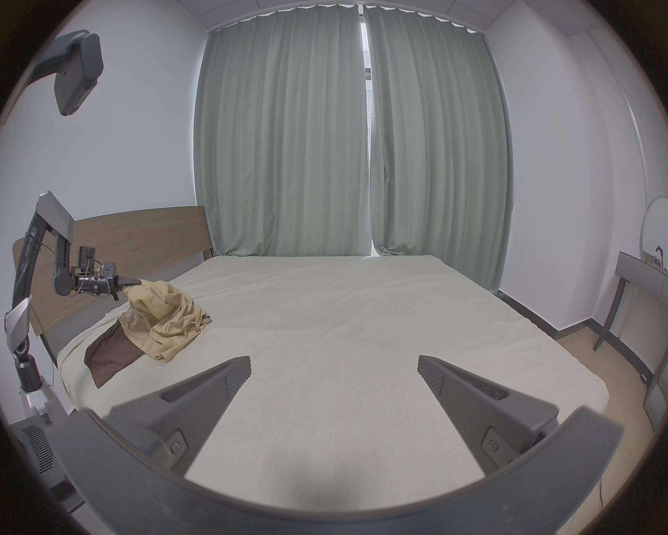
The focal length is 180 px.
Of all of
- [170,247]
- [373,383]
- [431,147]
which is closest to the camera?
[373,383]

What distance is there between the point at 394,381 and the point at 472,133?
1.822 m

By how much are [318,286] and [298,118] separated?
1.280 meters

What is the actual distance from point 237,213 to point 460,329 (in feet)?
5.430

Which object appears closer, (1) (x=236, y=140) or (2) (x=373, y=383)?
(2) (x=373, y=383)

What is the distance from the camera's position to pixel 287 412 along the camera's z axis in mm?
293

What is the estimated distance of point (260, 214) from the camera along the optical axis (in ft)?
4.495

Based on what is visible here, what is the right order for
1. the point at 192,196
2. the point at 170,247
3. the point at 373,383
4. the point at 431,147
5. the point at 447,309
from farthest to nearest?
the point at 192,196, the point at 431,147, the point at 170,247, the point at 447,309, the point at 373,383

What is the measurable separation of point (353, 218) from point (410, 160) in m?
0.625

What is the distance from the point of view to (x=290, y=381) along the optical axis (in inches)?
14.46

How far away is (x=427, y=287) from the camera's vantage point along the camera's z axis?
0.834 metres

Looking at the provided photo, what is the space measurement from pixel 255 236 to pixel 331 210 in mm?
665

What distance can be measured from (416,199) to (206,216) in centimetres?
177.2

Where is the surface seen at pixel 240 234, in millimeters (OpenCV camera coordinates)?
(-808, -295, 1439)

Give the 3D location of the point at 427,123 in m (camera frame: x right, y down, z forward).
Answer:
(0.724, -1.118, 1.062)

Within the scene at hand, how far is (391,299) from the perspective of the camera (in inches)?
28.91

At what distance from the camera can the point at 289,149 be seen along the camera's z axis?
1214 millimetres

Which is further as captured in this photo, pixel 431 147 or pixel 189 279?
pixel 431 147

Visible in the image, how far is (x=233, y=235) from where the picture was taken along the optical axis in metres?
1.456

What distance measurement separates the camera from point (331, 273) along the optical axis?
41.65 inches

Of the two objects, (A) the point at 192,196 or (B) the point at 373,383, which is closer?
(B) the point at 373,383

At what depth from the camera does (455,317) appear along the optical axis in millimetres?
572

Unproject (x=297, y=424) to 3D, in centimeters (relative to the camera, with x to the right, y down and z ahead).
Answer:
(-6.8, 29.1, 27.0)
